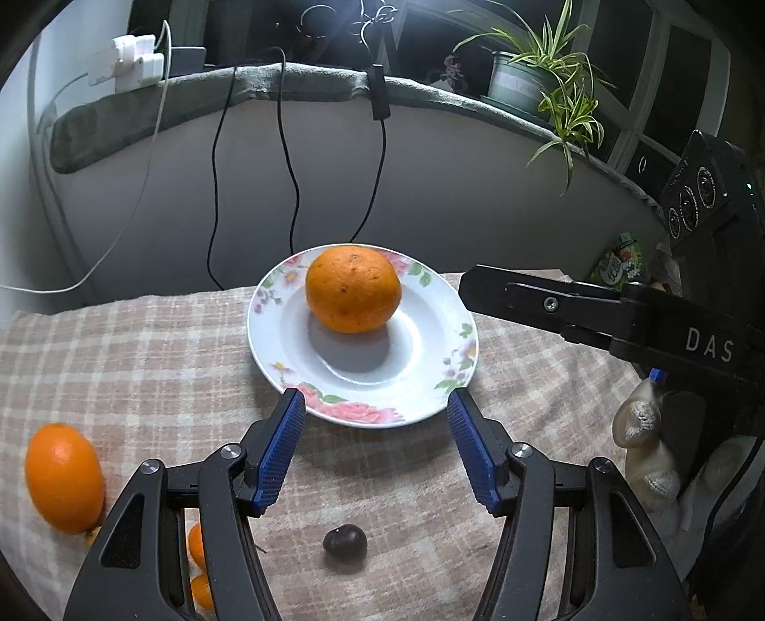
After exchanging the positions of the tiny orange fruit at 352,283 and the dark cherry at 346,542, would the camera see the dark cherry at 346,542 as the more distant of the two?
yes
If a grayscale depth render shows close things white and distant things black, which would be whiter, the tiny orange fruit at 352,283 or the dark cherry at 346,542?
the dark cherry
If the photo is cropped starting at the lower edge, would the tiny orange fruit at 352,283 be removed before the dark cherry at 346,542?
no
